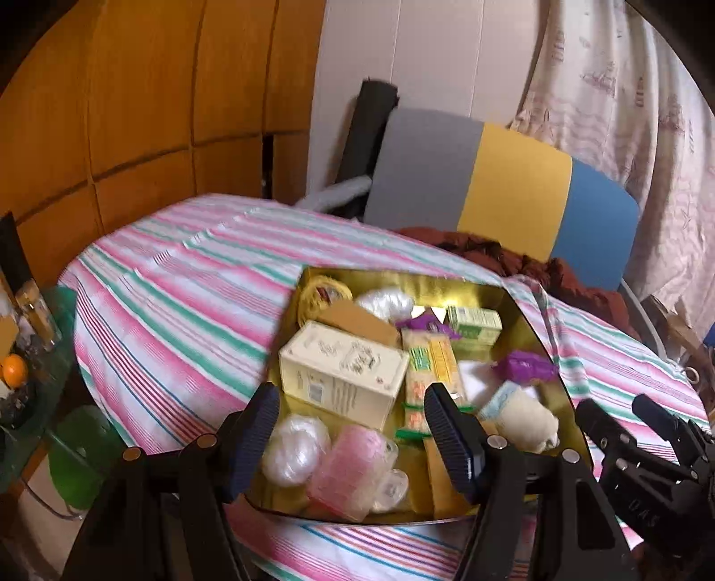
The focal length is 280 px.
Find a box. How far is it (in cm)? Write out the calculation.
Position in the image: (351, 376)
Edges: (279, 353), (398, 393)
Apparent size = sqrt((398 - 279)^2 + (393 - 353)^2) = 126 px
True size ≈ 9.6 cm
Distance = focal length * true size / apparent size = 280 * 9.6 / 126 = 21.3 cm
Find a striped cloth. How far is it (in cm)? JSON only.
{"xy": [182, 295], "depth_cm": 33.9}
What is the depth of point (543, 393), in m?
0.235
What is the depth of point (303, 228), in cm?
53.7
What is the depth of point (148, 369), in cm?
23.5
